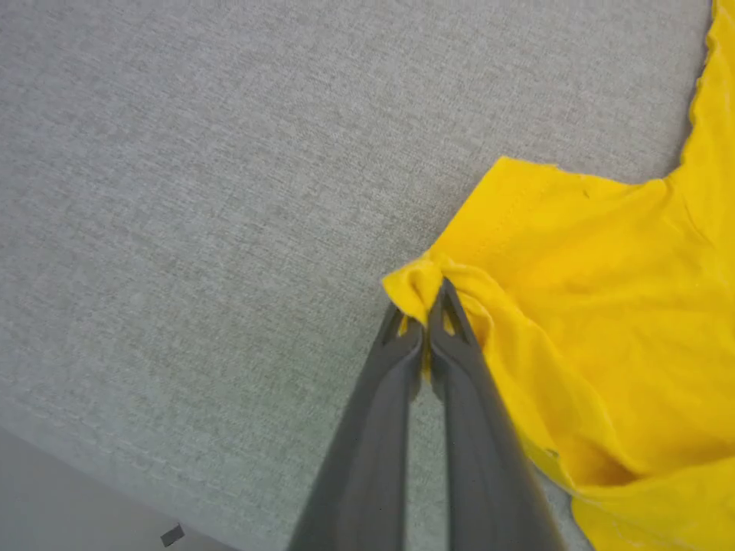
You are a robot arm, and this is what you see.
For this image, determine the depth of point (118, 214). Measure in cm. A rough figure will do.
roughly 13 centimetres

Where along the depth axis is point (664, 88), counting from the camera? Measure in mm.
roughly 146 millimetres

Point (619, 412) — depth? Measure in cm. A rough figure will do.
roughly 12 centimetres

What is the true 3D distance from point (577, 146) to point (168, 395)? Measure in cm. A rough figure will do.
roughly 17 centimetres

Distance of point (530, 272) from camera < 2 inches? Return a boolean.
false

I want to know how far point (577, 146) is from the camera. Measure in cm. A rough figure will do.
roughly 14 centimetres

